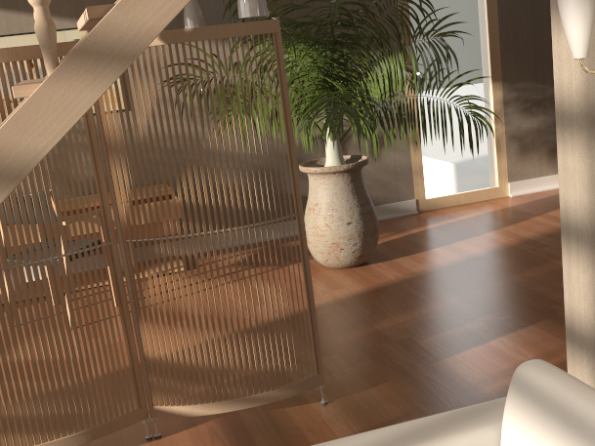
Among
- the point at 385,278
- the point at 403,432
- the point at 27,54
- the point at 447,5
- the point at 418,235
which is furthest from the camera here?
the point at 447,5

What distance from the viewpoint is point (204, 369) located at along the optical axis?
4.39 metres

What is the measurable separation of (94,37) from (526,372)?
4.34ft

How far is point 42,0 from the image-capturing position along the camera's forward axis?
2.12m

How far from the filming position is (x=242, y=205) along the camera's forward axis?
7005 millimetres

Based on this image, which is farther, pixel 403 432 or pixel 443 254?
pixel 443 254

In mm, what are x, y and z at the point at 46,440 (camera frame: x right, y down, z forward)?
(-984, 857, 3426)

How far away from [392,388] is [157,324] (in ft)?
3.57

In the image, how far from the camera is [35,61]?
3.23m

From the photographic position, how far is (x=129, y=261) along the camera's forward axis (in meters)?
3.50

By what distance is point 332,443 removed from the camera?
7.02 ft

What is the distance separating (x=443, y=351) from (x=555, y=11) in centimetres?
215

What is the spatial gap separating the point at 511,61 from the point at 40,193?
5.14 meters

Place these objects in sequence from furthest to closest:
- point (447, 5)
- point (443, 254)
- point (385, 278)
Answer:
point (447, 5) > point (443, 254) > point (385, 278)

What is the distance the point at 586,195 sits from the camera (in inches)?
95.6

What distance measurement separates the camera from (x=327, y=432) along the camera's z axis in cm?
350

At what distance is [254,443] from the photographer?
3.49 meters

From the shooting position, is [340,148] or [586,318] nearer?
[586,318]

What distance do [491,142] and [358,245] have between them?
7.62 feet

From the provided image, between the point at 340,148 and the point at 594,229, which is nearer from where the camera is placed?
the point at 594,229

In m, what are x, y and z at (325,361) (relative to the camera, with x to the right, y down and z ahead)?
(0.14, 0.69, 4.27)

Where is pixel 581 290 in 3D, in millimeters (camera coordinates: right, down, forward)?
(846, 200, 2531)

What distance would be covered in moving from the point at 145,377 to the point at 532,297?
2331mm
